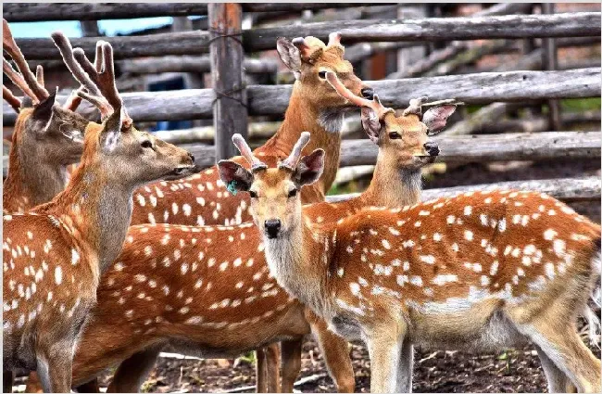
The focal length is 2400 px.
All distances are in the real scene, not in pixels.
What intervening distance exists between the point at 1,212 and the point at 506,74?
646 centimetres

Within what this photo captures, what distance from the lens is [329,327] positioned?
11891 millimetres

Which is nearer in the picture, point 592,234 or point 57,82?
point 592,234

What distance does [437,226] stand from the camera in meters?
11.6

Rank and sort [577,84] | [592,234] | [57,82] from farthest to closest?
1. [57,82]
2. [577,84]
3. [592,234]

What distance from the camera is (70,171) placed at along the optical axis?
627 inches

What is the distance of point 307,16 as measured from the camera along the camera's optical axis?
31672mm

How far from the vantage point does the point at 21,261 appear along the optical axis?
11359 mm

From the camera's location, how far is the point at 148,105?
57.4ft

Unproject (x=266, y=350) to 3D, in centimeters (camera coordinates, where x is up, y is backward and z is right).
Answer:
(-91, -1426, -21)

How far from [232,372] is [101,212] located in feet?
13.3

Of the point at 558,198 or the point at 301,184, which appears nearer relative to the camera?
the point at 301,184

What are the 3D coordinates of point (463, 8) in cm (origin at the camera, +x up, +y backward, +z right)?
(267, -3406, 231)

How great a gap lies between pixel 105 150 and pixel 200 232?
1007 mm

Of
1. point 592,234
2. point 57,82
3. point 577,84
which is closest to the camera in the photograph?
point 592,234

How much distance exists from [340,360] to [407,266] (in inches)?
58.0

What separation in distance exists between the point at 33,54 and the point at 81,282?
252 inches

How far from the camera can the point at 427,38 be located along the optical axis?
17453mm

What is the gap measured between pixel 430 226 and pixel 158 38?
6504 mm

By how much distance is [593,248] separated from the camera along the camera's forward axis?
11.1m

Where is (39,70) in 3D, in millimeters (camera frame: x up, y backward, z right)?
(792, -15070, -1646)

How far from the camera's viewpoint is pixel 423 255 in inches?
455
